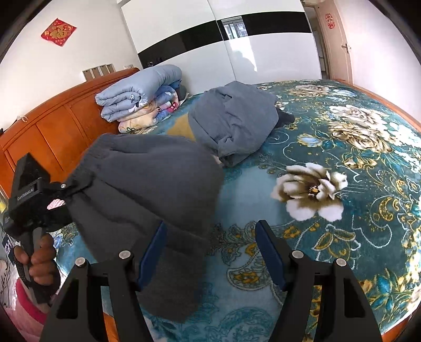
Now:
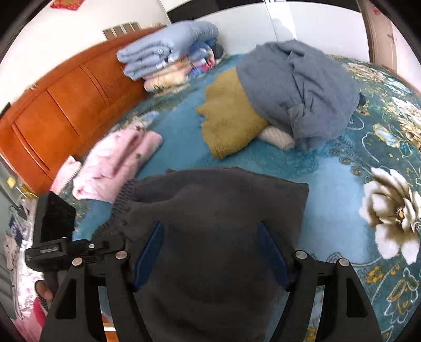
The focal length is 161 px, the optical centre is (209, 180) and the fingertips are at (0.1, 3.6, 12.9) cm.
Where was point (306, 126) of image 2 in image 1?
[225, 148]
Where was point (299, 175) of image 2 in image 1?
[227, 182]
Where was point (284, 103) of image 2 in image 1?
[217, 135]
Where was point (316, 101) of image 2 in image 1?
[236, 129]
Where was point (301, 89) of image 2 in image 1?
[229, 122]
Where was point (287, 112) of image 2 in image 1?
[217, 141]
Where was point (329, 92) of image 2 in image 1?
[245, 121]
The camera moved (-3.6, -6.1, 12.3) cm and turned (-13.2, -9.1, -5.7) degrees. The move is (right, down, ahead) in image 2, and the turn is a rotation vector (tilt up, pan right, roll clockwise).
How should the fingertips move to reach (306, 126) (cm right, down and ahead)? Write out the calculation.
Match in image 1: (225, 148)
Lens distortion: too large to triangulate
Depth by eye ≈ 17.8 cm
Right of the camera ≈ 12.9 cm
Down from the camera ≈ -7.2 cm
Offset = (right, down, depth) − fingertips = (12.9, -7.2, 17.8) − (0.1, 3.6, 12.9) = (12.8, -10.8, 4.9) cm
Between the fingers? no
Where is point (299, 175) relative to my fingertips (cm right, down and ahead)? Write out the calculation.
Match in image 1: (227, 182)
Lens distortion: too large to triangulate
Depth by eye ≈ 20.9 cm
Right of the camera ≈ 13.1 cm
Down from the camera ≈ -0.8 cm
Offset = (right, down, depth) − fingertips = (13.1, -0.8, 20.9) − (0.1, 3.6, 12.9) = (13.0, -4.4, 8.0) cm
Between the fingers? no
